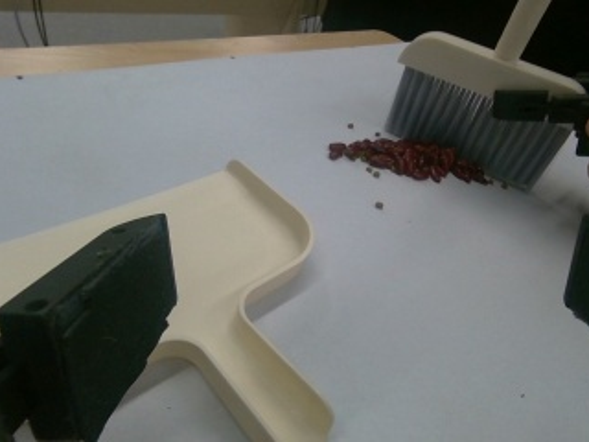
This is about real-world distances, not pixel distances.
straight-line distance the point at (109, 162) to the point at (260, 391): 18.6 cm.
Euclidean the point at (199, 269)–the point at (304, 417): 9.5 cm.
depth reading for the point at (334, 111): 40.2 cm.
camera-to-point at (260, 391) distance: 18.0 cm.
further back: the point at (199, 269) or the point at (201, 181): The point at (201, 181).
